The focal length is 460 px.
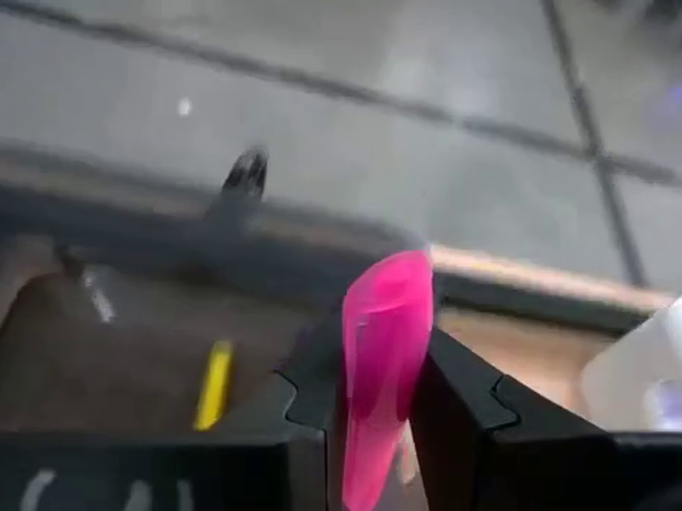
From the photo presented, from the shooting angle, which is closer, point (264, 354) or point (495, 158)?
point (264, 354)

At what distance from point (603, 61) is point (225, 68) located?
175.8cm

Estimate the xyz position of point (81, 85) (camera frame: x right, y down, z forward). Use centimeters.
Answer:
(-72.8, -47.7, 128.1)

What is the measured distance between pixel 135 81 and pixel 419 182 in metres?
0.891

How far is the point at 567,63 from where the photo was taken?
6.800ft

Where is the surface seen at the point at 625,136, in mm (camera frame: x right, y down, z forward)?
(1140, -474, 1832)

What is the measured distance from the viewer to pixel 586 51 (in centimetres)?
215.7

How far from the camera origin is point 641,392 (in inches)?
8.96

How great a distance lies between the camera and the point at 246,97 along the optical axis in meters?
1.422

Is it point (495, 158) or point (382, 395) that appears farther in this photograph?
point (495, 158)

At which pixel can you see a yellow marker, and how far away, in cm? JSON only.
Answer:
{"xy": [215, 383], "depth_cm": 23.0}

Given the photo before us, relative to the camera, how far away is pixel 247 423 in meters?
0.061

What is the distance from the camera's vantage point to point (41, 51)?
1314 millimetres

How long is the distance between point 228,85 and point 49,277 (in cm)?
132.0

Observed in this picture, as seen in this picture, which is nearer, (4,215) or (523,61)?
(4,215)

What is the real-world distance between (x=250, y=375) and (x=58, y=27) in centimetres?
159.1

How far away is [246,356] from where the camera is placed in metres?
0.248

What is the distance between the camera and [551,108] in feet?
6.040

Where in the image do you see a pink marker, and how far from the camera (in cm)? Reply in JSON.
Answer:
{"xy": [381, 354], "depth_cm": 8.1}
